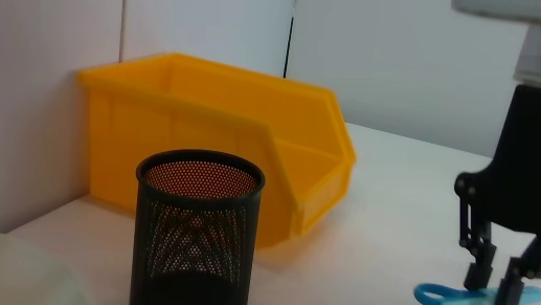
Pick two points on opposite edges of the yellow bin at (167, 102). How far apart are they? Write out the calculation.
Real span ≈ 23.9 cm
Edges: (88, 118), (349, 180)
Apparent span = √((349 − 88)² + (180 − 118)²) = 268 px
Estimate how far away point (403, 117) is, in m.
0.946
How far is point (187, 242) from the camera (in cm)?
38.7
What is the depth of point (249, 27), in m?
0.841
